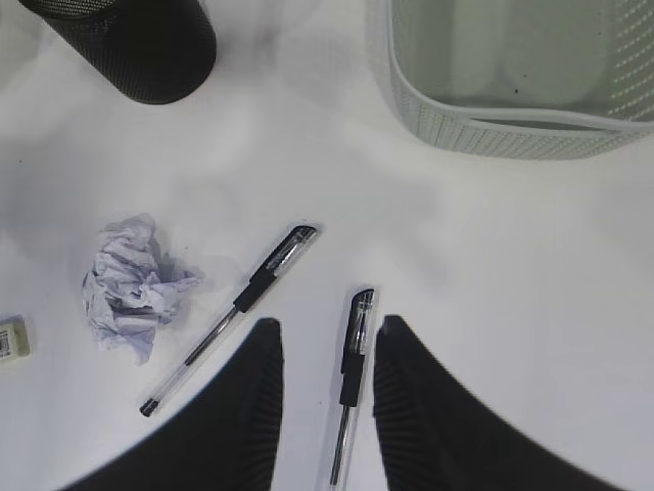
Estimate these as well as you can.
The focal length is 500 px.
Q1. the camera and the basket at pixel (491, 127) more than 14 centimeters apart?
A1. yes

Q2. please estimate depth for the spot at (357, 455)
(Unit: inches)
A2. 11.5 inches.

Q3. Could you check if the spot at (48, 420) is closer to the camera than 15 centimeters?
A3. no

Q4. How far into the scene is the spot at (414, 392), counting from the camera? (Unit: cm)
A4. Depth: 8.4 centimeters.

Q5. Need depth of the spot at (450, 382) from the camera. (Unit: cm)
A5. Somewhere near 8.8 centimeters.

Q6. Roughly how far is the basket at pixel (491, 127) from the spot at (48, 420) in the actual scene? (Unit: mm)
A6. About 309 millimeters, straight-line.

